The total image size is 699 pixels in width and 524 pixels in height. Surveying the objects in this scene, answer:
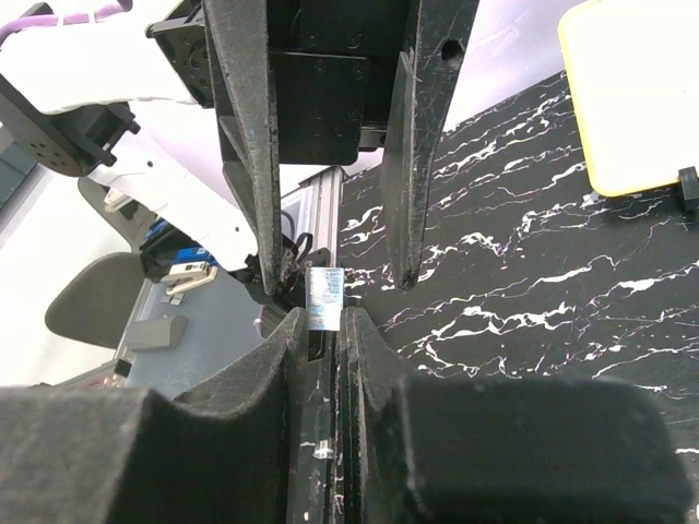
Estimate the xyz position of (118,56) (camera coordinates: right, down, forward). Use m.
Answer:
(-0.160, -0.145, 0.293)

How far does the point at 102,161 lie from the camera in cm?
41.5

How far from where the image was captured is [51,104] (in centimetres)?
35.2

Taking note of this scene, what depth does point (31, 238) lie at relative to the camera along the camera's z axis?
217.0 cm

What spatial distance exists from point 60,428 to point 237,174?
0.530ft

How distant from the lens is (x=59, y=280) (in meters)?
2.216

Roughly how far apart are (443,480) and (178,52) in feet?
0.990

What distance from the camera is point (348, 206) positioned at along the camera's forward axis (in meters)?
0.742

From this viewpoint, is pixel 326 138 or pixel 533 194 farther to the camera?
pixel 533 194

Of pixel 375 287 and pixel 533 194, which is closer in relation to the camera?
pixel 533 194

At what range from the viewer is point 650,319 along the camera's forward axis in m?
0.381

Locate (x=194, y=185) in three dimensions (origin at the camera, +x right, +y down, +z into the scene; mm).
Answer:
(-176, -92, 486)

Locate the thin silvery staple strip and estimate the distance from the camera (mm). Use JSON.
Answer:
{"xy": [323, 300], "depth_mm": 149}

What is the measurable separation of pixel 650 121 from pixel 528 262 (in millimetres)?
180

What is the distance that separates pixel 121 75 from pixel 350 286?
0.398m

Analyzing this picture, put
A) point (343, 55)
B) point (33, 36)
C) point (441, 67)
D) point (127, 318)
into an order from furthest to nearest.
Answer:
1. point (127, 318)
2. point (33, 36)
3. point (343, 55)
4. point (441, 67)

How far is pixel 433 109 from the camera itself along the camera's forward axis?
14.3 centimetres

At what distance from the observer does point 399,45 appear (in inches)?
6.43
